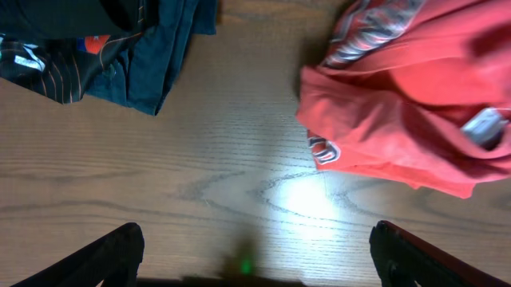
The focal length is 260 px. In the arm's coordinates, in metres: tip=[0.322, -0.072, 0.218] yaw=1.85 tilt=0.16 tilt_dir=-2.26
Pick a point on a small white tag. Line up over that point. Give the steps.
Small white tag: pixel (483, 128)
Where the gripper would land: (274, 112)
Offset right in the picture ≈ 0.205 m
Offset up in the picture ≈ 0.000 m
Picture right, in the arm's axes = (cos(yaw), sin(yaw)) = (cos(1.85), sin(1.85)) = (-0.276, 0.961)
Picture up, in the arm's axes = (-sin(yaw), cos(yaw)) = (-0.961, -0.276)
Move = offset right × picture right + offset up × picture up = 0.205 × (-0.276, 0.961) + 0.000 × (-0.961, -0.276) = (-0.057, 0.197) m
Goal = tip + move = (0.322, -0.072) + (-0.057, 0.197) = (0.265, 0.125) m
Distance to move = √((-0.057)² + 0.197²) = 0.205 m
Lined up already (within 0.02 m)? 0.205 ≥ 0.02, so no
